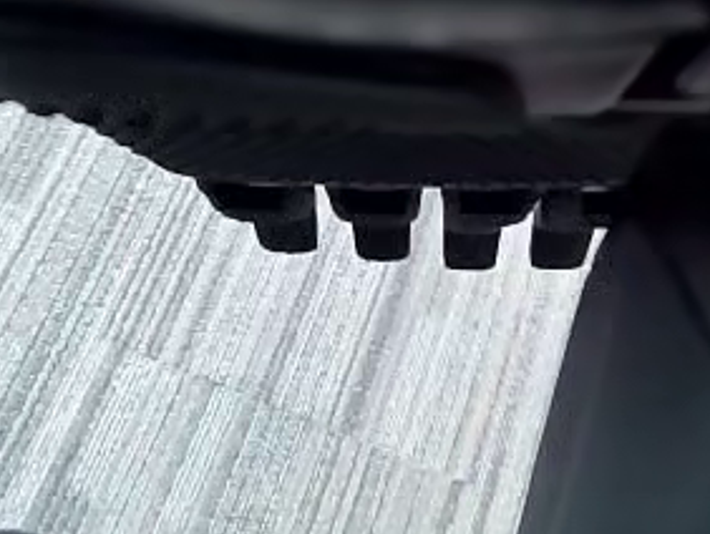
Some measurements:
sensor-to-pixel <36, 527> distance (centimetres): 52
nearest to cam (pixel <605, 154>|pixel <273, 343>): pixel <605, 154>
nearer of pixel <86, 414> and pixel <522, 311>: pixel <86, 414>
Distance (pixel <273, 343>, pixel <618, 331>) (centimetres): 54
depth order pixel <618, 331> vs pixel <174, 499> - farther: pixel <174, 499>
